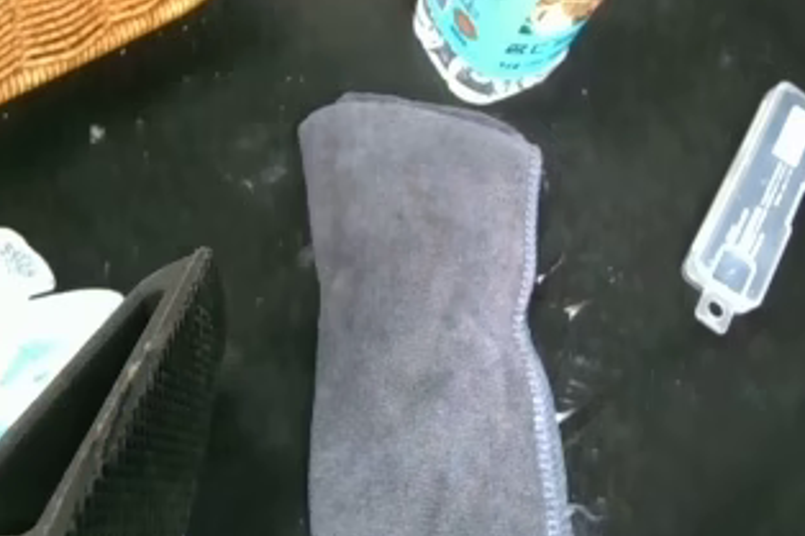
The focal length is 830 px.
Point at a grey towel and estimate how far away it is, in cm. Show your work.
Pixel: (437, 460)
Opposite edges: (318, 355), (531, 345)
Span in the image = √((531 − 318)² + (355 − 345)²) = 213 px
Actual span ≈ 7.7 cm
Depth = focal length × actual span ÷ span in the image = 830 × 7.7 ÷ 213 = 30.0 cm
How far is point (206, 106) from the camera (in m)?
0.32
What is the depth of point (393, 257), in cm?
28.6
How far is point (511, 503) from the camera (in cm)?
27.8
